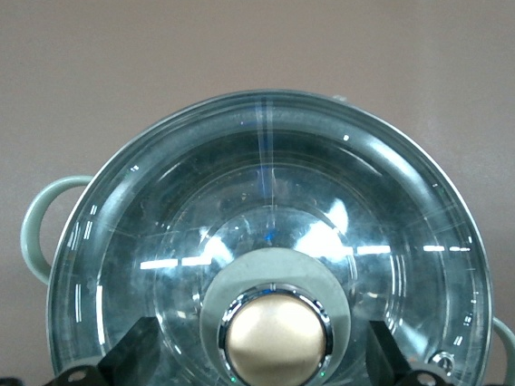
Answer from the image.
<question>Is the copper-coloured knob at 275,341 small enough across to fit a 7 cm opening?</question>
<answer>Yes.</answer>
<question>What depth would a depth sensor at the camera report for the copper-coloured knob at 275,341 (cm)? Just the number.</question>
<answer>12.6</answer>
